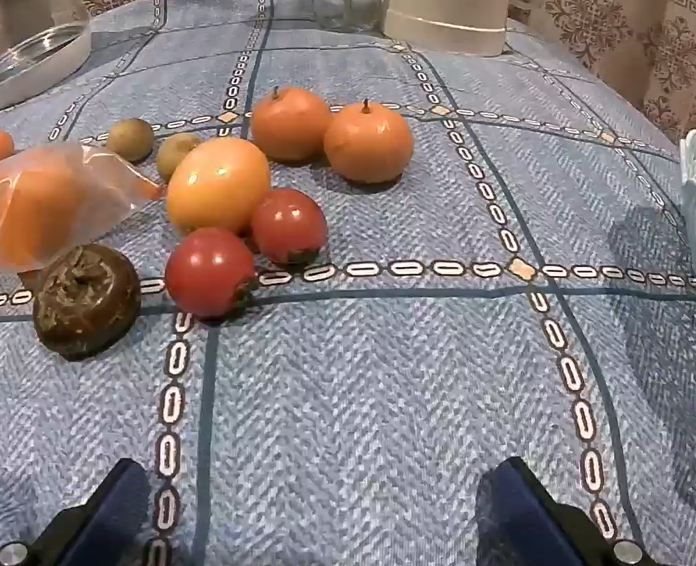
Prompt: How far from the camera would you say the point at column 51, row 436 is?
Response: 10.7 cm

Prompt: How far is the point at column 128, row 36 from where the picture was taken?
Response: 39.7 cm

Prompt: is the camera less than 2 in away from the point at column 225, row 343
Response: no

